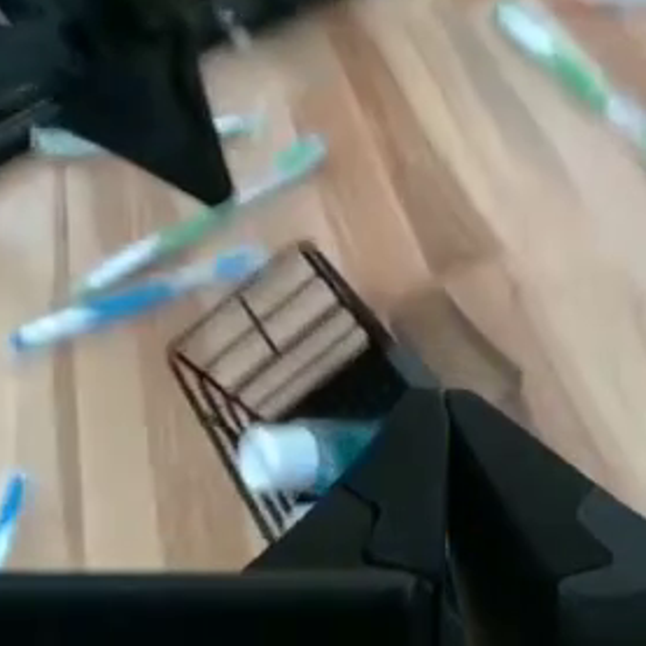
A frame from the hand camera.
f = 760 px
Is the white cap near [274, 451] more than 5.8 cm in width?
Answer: No
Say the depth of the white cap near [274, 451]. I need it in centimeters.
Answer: 26.7 cm
